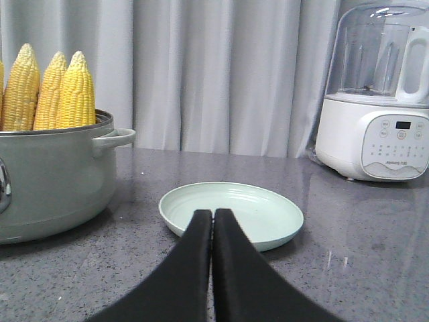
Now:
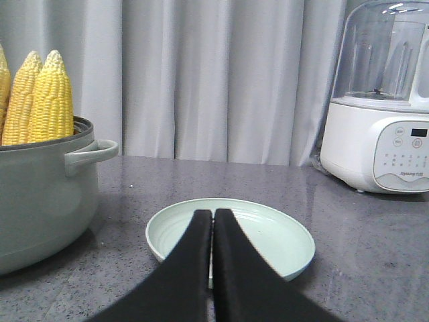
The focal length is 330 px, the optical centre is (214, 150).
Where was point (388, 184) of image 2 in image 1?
[375, 172]
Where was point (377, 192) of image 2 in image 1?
[365, 180]
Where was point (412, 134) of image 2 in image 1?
[397, 126]
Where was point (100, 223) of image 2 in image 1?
[117, 202]
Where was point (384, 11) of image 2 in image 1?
[372, 15]
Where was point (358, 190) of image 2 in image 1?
[349, 178]
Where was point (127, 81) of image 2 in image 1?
[136, 79]
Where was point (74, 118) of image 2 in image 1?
[96, 110]
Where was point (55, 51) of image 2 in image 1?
[79, 52]
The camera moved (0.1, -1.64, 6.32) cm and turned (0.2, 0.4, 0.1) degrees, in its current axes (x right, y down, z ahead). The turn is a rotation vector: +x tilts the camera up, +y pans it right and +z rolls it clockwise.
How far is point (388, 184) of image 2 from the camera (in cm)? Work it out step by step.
Match in image 1: (375, 172)
Lens distortion: small
Without the rotation = (375, 172) rotated by (-0.2, -0.4, -0.1) degrees = (372, 173)
Shift in x = 372 - 388 = -16 px
Pixels from centre = 372 - 214 = 158 px
Depth = (focal length * move right - pixels from centre * move ahead) / shift = (330 * 0.1 - 158 * 6.32) / (-16) = (33 - 998.56) / (-16) = -965.56 / (-16) = 60.3 cm
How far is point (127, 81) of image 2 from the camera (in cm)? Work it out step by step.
Match in image 1: (136, 79)
Lens distortion: small
Without the rotation = (136, 79) rotated by (-0.2, -0.4, -0.1) degrees = (133, 80)
Shift in x = 133 - 127 = 6 px, too small to triangulate
Depth by eye ≈ 76.2 cm
